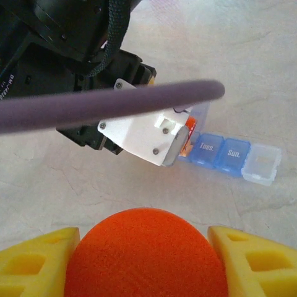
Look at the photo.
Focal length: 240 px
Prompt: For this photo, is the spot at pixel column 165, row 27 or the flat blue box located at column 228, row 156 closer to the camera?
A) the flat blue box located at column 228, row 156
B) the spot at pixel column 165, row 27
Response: A) the flat blue box located at column 228, row 156

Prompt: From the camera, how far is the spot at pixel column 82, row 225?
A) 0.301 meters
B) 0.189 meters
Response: A) 0.301 meters

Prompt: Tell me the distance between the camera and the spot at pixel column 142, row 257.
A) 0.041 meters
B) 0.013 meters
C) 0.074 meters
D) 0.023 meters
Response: C) 0.074 meters

